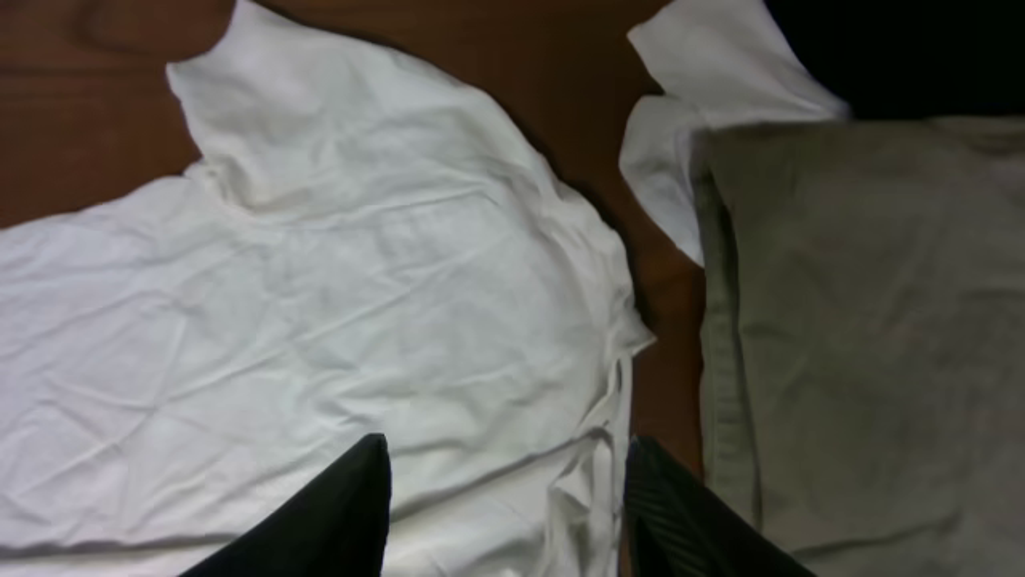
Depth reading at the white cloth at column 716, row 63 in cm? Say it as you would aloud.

thirty centimetres

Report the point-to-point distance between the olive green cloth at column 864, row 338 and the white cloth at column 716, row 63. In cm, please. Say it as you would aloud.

seventeen centimetres

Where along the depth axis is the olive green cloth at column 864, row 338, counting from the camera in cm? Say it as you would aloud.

twenty-four centimetres

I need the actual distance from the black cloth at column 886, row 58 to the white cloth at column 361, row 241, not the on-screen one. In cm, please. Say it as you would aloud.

thirty-three centimetres

